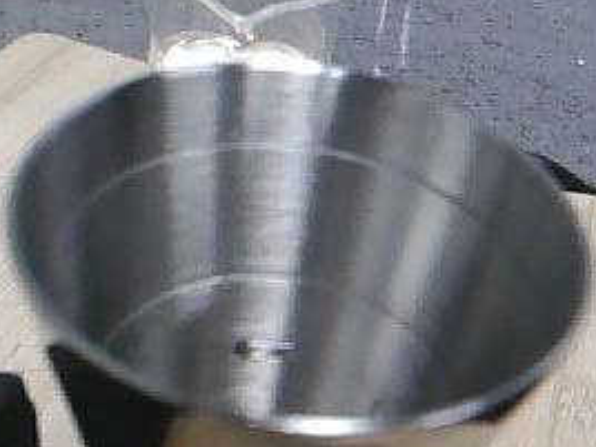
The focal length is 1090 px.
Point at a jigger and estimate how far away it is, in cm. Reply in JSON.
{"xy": [301, 283], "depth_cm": 11.9}
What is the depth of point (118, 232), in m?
0.11
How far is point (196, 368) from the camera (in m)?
0.12
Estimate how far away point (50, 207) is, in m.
0.10
